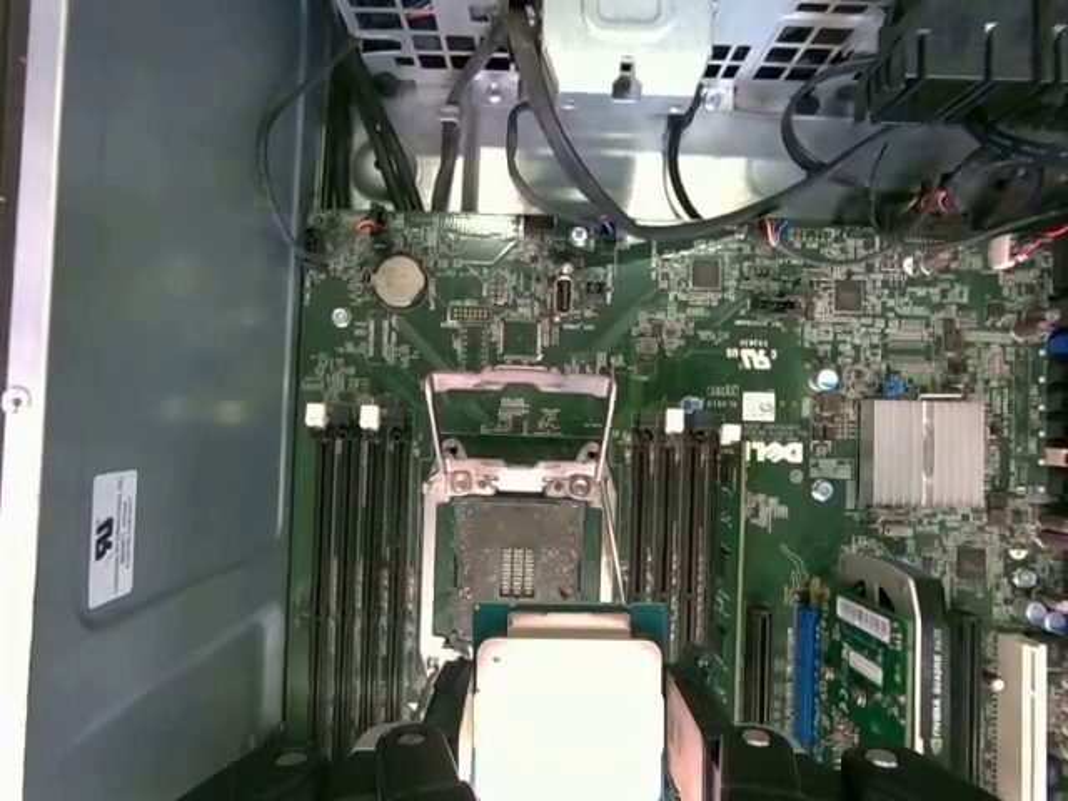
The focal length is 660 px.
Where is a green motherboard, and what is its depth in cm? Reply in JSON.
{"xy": [736, 359], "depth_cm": 26.7}
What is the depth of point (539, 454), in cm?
26.4
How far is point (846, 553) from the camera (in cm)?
23.8
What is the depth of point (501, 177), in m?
0.28
